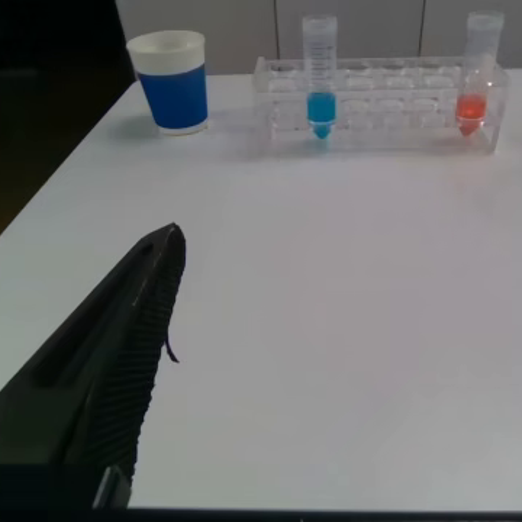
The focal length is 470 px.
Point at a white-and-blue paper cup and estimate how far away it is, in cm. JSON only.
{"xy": [167, 51], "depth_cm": 44.9}
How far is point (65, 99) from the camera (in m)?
2.609
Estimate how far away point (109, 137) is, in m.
0.518
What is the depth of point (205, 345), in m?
0.289
